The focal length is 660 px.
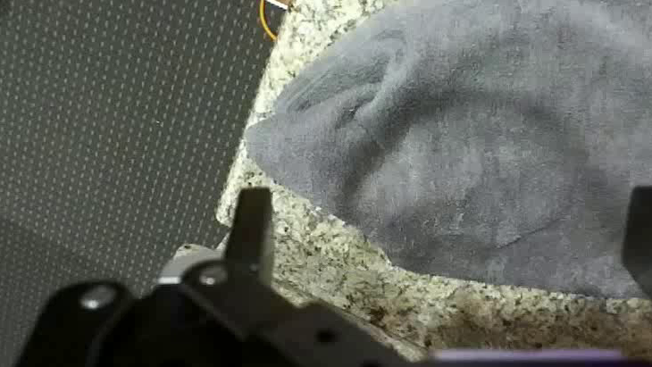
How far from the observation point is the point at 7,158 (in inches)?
71.46

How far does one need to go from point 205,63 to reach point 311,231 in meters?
0.974

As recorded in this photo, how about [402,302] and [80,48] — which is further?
[80,48]

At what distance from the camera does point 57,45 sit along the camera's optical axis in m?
1.634

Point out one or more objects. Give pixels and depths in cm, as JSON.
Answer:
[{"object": "grey towel", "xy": [523, 112], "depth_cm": 56.3}]

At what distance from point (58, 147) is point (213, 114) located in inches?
18.50

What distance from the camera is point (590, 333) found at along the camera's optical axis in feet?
2.195

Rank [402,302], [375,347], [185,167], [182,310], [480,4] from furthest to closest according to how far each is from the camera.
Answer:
[185,167] > [402,302] > [480,4] > [182,310] > [375,347]

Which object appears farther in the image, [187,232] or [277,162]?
[187,232]

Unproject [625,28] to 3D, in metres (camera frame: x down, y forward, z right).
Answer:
(-0.130, 0.539, 0.250)

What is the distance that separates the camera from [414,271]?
0.682 meters

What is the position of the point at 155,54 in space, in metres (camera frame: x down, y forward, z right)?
(-0.314, 1.585, -0.414)

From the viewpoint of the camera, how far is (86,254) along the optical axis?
1896 mm

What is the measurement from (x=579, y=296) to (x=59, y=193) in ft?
5.033

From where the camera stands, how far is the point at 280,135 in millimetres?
581

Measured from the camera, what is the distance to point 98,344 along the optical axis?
3.83 inches

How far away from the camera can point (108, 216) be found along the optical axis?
1.823m

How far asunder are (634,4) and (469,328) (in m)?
0.359
